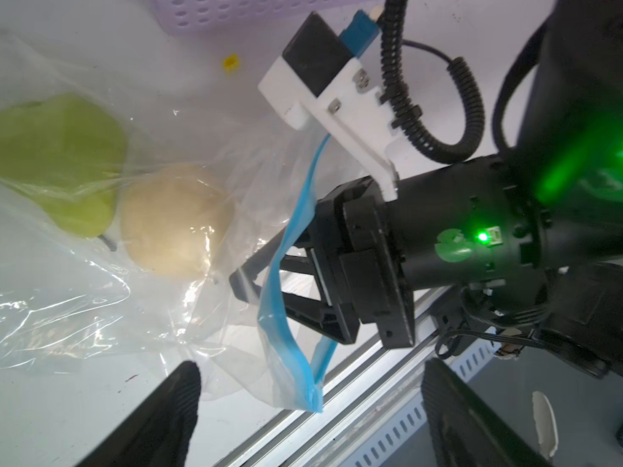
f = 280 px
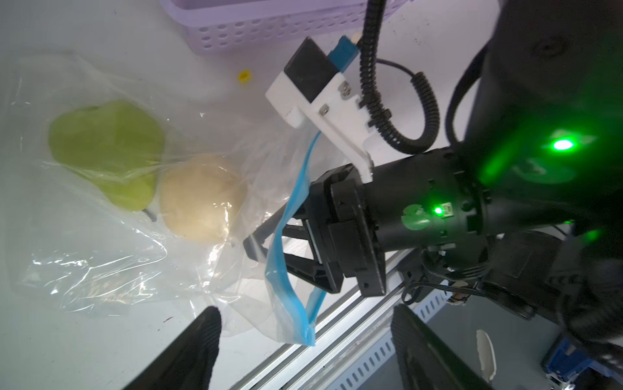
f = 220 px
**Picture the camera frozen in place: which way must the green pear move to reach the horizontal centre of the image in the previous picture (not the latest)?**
Right.

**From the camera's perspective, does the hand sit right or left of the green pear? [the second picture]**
Right.

